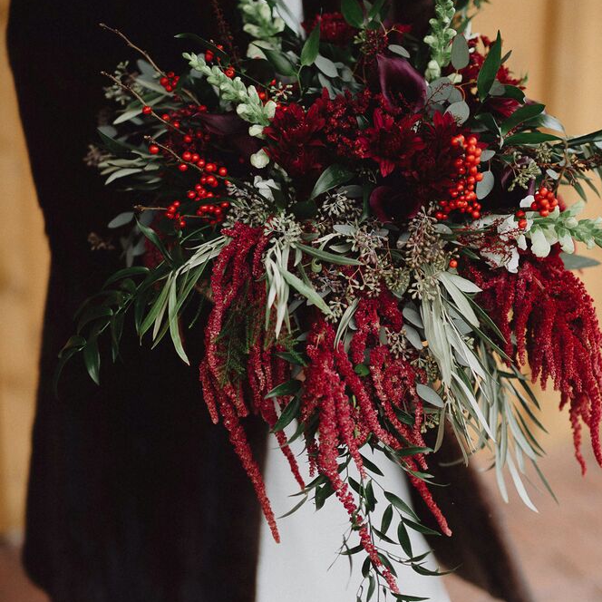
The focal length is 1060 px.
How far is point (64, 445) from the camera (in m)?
1.286
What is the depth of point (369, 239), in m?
0.987
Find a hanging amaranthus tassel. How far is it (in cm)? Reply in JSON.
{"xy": [244, 354], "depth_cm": 98.4}
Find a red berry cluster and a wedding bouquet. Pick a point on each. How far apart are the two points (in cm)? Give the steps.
Red berry cluster: at (192, 161), depth: about 101.0 cm
Wedding bouquet: at (360, 252), depth: about 100.0 cm
Gap across the image: about 18.2 cm
Depth gap = 101.0 - 100.0 = 1.0 cm
Distance = sqrt(gap across the image^2 + depth gap^2) = sqrt(18.2^2 + 1.0^2) = 18.2 cm
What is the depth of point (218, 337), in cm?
97.5
